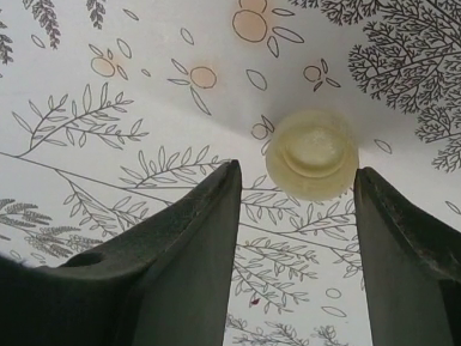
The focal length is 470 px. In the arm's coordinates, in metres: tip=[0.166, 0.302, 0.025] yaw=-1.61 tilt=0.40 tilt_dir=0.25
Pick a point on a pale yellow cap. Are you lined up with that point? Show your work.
Pale yellow cap: pixel (313, 151)
Spot straight below the gripper: (299, 157)
Error right in the picture ≈ 0.004 m
Error up in the picture ≈ 0.002 m
Picture right, in the arm's axes = (cos(yaw), sin(yaw)) = (cos(-1.61), sin(-1.61)) = (-0.039, -0.999)
Picture up, in the arm's axes = (-sin(yaw), cos(yaw)) = (0.999, -0.039)
Move = error right * picture right + error up * picture up = 0.004 * (-0.039, -0.999) + 0.002 * (0.999, -0.039) = (0.002, -0.004) m
New position = tip + move = (0.166, 0.302) + (0.002, -0.004) = (0.168, 0.298) m
Length of the move = sqrt(0.002^2 + (-0.004)^2) = 0.004 m
Lined up (within 0.02 m)? 0.004 < 0.02, so yes
